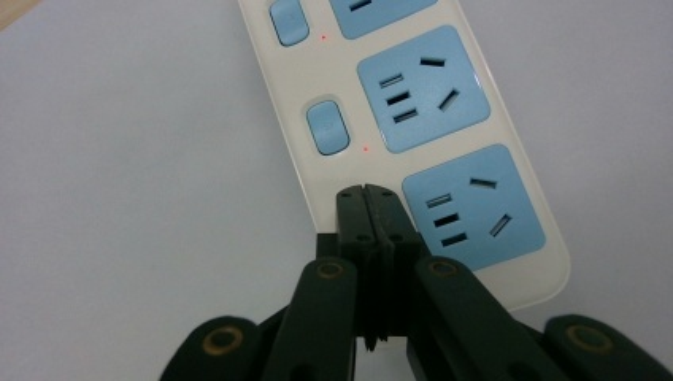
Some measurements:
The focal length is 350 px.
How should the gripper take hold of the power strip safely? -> It should grasp the outer casing by its edges and keep its jaws out of the socket slots.
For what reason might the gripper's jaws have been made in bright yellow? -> The gripper's jaws are not bright yellow; they are black or very dark.
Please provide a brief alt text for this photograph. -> Dark gripper above a white and blue power strip
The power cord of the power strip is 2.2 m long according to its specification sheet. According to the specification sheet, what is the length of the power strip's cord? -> The specification sheet gives the cord length as 2.2 m.
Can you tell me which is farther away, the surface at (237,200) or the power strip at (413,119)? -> The surface at (237,200)
